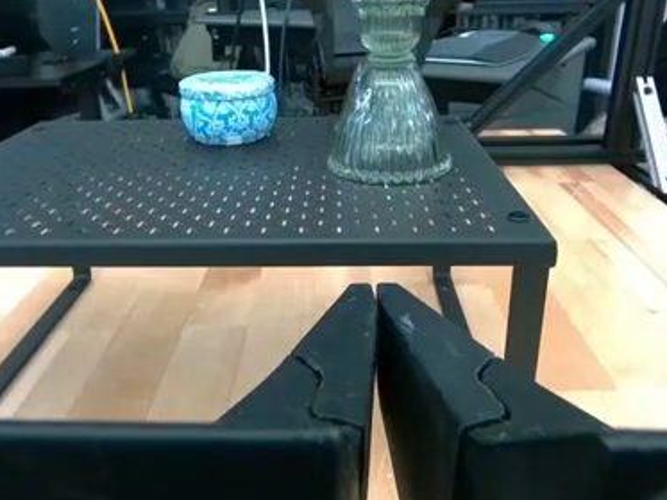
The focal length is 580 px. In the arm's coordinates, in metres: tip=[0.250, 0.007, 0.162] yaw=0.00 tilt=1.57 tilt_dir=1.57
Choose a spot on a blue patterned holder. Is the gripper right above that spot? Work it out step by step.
Blue patterned holder: pixel (226, 95)
Going straight down, the gripper lands: below the image
Error right in the image ≈ -0.069 m
Error up in the image ≈ 0.276 m
Image right, in the arm's axes = (cos(yaw), sin(yaw)) = (cos(0.00), sin(0.00)) = (1.000, 0.000)
Image up, in the arm's axes = (-sin(yaw), cos(yaw)) = (0.000, 1.000)
Move = error right × image right + error up × image up = -0.069 × (1.000, 0.000) + 0.276 × (0.000, 1.000) = (-0.069, 0.276) m
Goal = tip + move = (0.250, 0.007) + (-0.069, 0.276) = (0.181, 0.283) m
Length of the move = √((-0.069)² + 0.276²) = 0.284 m
Lined up (within 0.02 m)? 0.284 ≥ 0.02, so no
